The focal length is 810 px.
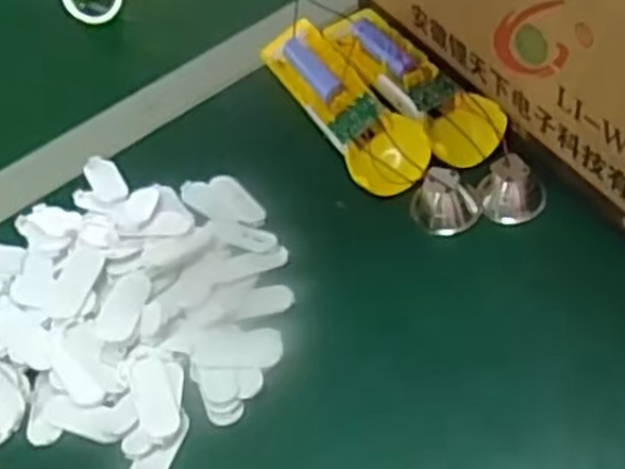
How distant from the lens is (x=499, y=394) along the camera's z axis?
1.435 ft

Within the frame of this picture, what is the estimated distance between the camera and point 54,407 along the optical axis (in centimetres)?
46.6

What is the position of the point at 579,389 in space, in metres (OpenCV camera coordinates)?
(0.146, 0.085, 0.424)

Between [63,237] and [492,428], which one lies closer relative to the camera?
[492,428]

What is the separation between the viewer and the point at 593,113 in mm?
440

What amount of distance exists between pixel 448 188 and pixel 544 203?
0.237 ft

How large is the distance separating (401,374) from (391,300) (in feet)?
0.16

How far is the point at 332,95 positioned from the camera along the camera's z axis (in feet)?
1.82

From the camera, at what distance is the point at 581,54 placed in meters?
0.42

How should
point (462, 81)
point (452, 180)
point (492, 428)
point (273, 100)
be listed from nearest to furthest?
point (492, 428)
point (452, 180)
point (462, 81)
point (273, 100)

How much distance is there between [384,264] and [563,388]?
0.14 m

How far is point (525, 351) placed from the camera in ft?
1.47

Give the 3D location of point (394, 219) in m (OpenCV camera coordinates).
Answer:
(0.053, -0.009, 0.519)

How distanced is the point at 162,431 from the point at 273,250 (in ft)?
0.43

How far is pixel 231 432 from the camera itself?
1.456 feet

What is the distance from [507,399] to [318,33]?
310 millimetres

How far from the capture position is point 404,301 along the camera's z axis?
481 millimetres

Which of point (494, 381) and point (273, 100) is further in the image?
point (273, 100)

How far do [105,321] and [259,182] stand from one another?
142 millimetres

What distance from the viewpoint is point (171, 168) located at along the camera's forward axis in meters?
0.58

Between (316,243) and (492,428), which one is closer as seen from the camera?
(492,428)

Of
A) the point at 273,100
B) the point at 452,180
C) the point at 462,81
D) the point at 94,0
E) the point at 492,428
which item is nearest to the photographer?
the point at 492,428

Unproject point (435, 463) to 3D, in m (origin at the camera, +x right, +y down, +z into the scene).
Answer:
(0.066, 0.123, 0.421)
